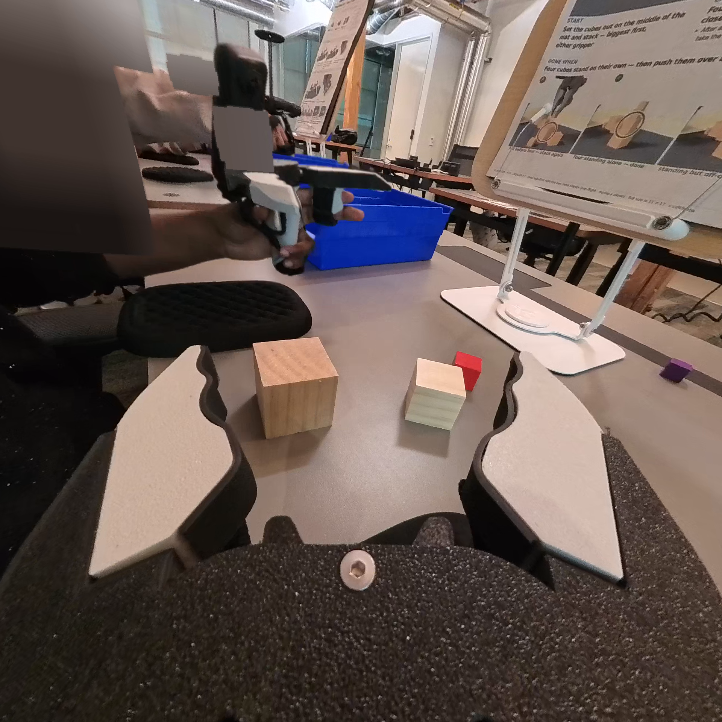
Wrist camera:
The spot at (433, 57) or the similar board near (336, 66), farther from camera?
A: the spot at (433, 57)
B: the similar board near (336, 66)
A
The spot at (459, 427) — depth?
A: 0.17 m
B: 0.26 m
C: 0.56 m
D: 0.38 m
B
How far away from the viewer does the spot at (328, 389) sit?
A: 0.45 m
B: 0.14 m
C: 0.21 m
D: 0.31 m
C
From this vantage point, how far off is the spot at (282, 452)?
A: 0.32 m
B: 0.48 m
C: 0.14 m
D: 0.21 m
D
From the viewpoint of this shot, is the spot at (558, 229) under 3 m away?
A: No
B: Yes
B
The spot at (54, 710) further away than the spot at (681, 391)?
A: No
B: Yes
A
Distance of the similar board near (336, 66) relative to the spot at (558, 229)?
A: 1.26 m
B: 0.81 m
C: 1.95 m
A
